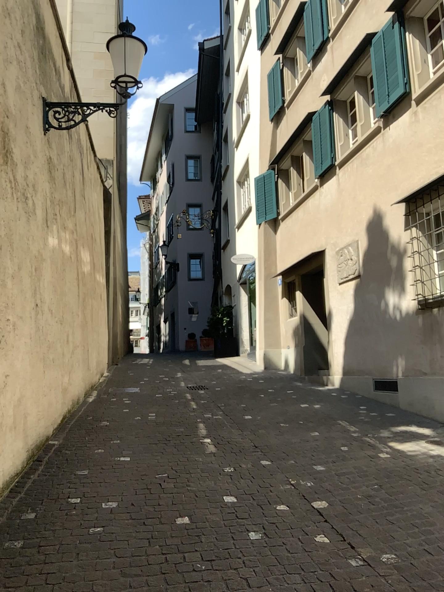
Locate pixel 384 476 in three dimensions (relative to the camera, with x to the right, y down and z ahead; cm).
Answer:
(135, 153, 416)

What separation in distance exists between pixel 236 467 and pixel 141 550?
5.29 ft

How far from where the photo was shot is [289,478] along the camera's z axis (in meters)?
4.14

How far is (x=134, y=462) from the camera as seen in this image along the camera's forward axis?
14.7 feet

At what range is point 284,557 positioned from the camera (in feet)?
9.46

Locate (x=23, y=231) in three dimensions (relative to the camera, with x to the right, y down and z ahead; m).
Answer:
(-1.77, -0.56, 4.39)

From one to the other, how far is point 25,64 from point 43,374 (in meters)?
2.98

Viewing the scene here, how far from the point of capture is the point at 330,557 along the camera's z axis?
2.89 metres

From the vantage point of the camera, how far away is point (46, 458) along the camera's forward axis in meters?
4.48

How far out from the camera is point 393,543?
305cm

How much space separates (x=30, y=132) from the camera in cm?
469

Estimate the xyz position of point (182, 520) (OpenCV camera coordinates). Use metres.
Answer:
(-0.27, 1.52, 3.32)

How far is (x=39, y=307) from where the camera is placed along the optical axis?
4.70 metres

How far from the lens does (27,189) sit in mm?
4520

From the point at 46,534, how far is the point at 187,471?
4.67ft
